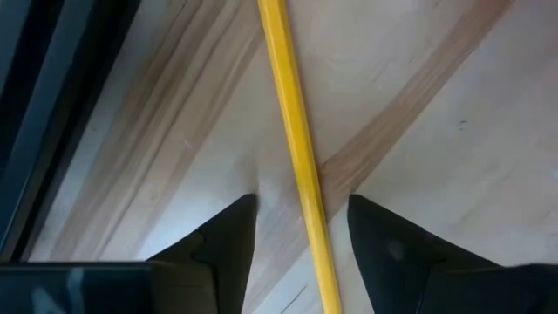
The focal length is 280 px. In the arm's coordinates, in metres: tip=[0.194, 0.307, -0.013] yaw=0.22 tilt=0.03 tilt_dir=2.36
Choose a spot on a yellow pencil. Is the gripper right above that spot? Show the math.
Yellow pencil: pixel (296, 153)
Spot straight below the gripper: (307, 208)
Gap right in the picture ≈ -0.004 m
Gap up in the picture ≈ 0.023 m
Picture right, in the arm's axes = (cos(yaw), sin(yaw)) = (cos(0.22), sin(0.22)) = (0.976, 0.218)
Picture up, in the arm's axes = (-sin(yaw), cos(yaw)) = (-0.218, 0.976)
Move = gap right × picture right + gap up × picture up = -0.004 × (0.976, 0.218) + 0.023 × (-0.218, 0.976) = (-0.009, 0.022) m
Goal = tip + move = (0.194, 0.307) + (-0.009, 0.022) = (0.185, 0.329) m
Distance to move = √((-0.009)² + 0.022²) = 0.024 m
Lined up (within 0.02 m)? 0.024 ≥ 0.02, so no
